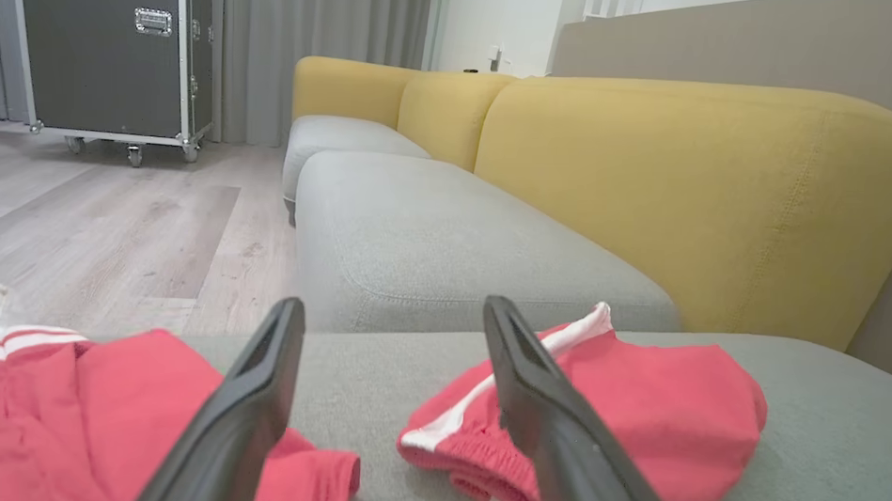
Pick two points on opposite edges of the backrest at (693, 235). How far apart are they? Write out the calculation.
Physical span: about 42.8 cm
Endpoints: (683, 320), (711, 83)
Apparent span = sqrt((711 - 683)^2 + (320 - 83)^2) = 239 px
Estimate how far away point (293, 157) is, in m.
1.696
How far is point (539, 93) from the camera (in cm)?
129.8
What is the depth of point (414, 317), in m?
0.594
